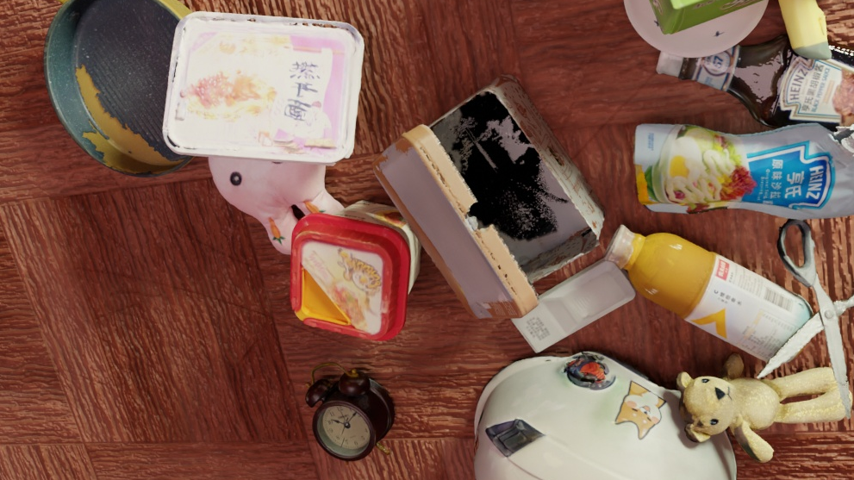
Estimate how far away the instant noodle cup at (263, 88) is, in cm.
74.5
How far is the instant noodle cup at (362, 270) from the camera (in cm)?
77.1
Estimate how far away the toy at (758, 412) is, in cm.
72.8
